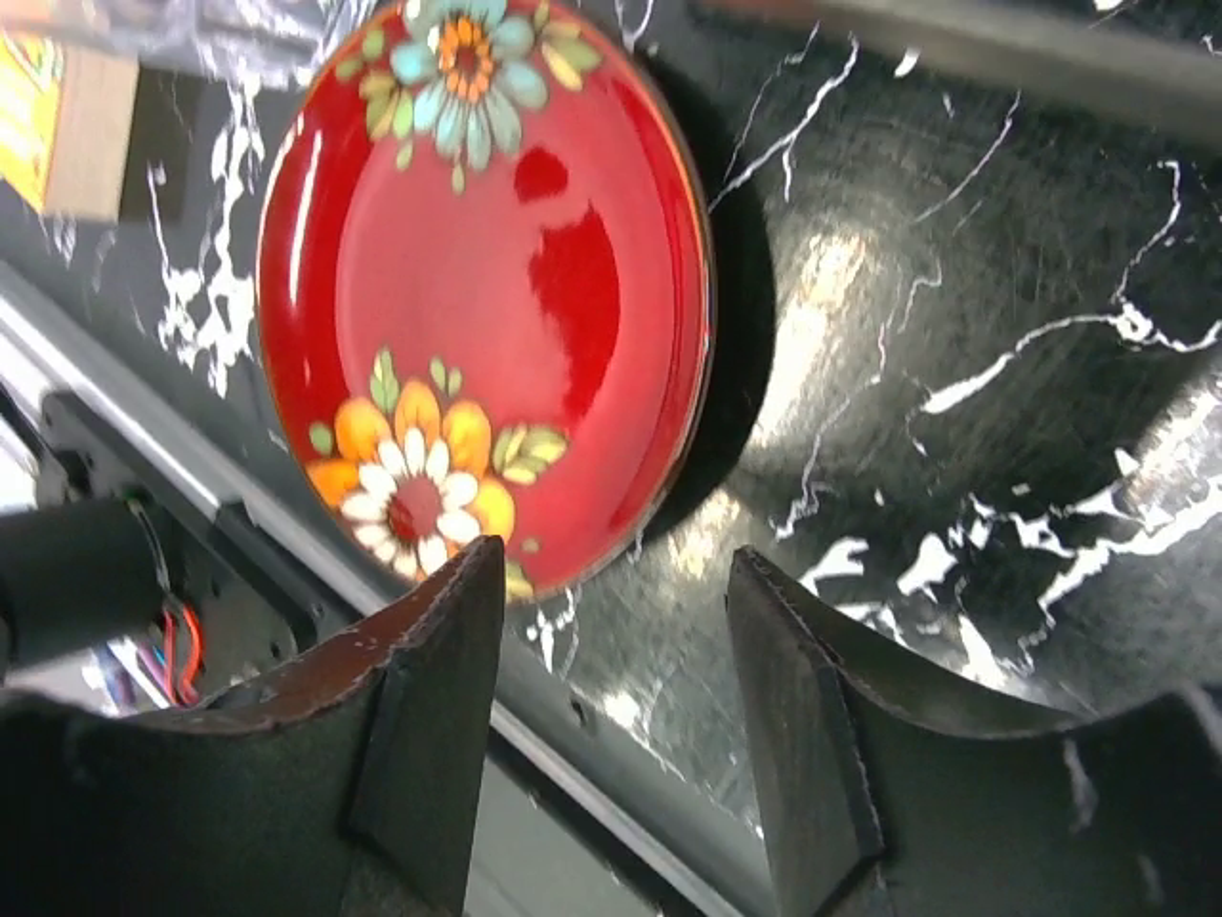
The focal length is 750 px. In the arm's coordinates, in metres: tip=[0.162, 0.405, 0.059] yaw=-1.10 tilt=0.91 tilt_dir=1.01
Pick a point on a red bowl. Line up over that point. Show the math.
Red bowl: at (485, 287)
Where the gripper would land: (711, 524)
Gap right in the image ≈ -0.063 m
Gap up in the image ≈ 0.061 m
Image right, in the arm's axes = (cos(yaw), sin(yaw)) = (cos(-1.10), sin(-1.10)) = (0.454, -0.891)
Image up, in the arm's axes = (-sin(yaw), cos(yaw)) = (0.891, 0.454)
Move = gap right * image right + gap up * image up = -0.063 * (0.454, -0.891) + 0.061 * (0.891, 0.454) = (0.026, 0.084) m
Goal = tip + move = (0.162, 0.405) + (0.026, 0.084) = (0.188, 0.489) m
Distance to move = sqrt(0.026^2 + 0.084^2) = 0.088 m
Lined up to begin with (within 0.02 m)? 0.088 >= 0.02, so no
